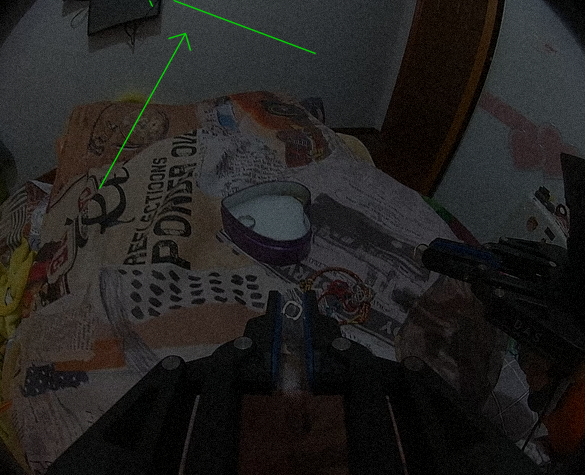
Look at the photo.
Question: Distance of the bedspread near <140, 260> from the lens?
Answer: It's 17.7 cm away.

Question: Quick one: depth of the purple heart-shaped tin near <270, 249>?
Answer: 21.6 cm or so.

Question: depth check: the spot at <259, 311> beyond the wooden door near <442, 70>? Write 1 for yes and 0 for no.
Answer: 0

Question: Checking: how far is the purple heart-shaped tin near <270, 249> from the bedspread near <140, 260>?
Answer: I get 12.2 cm.

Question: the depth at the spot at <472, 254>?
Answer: About 12.8 cm from the camera.

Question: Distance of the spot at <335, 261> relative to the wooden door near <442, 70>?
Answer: Close to 197.6 cm.

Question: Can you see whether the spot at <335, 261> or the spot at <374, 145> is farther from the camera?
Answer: That's the spot at <374, 145>.

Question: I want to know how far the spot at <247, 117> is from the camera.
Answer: That's 57.5 cm.

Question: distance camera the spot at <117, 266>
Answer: That's 16.1 cm.

